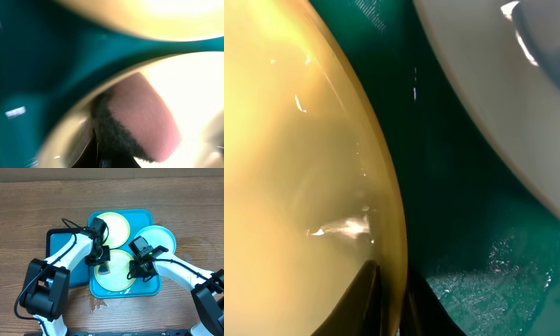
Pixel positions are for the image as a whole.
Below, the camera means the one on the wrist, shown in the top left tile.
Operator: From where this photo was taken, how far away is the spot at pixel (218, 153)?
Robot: approximately 16.2 cm
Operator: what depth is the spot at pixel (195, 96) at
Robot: approximately 12.2 cm
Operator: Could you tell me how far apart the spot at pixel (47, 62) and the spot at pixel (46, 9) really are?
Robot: approximately 2.8 cm
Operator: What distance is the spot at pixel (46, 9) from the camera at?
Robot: approximately 7.2 cm
